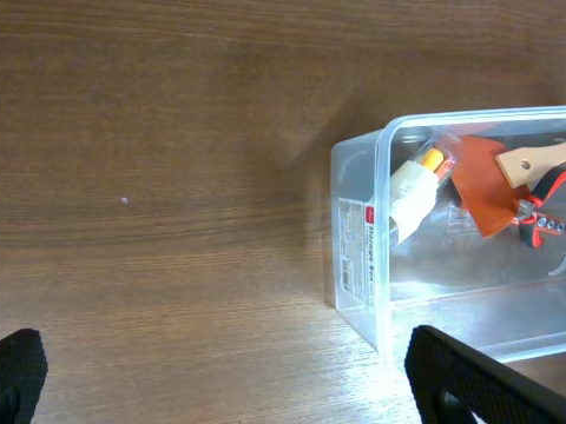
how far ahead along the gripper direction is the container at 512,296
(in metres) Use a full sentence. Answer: The remaining forward travel before the fingers are even with the container at 512,296 is 0.255 m.
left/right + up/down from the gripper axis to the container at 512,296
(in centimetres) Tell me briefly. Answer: Move 30.3 cm right and 18.6 cm down.
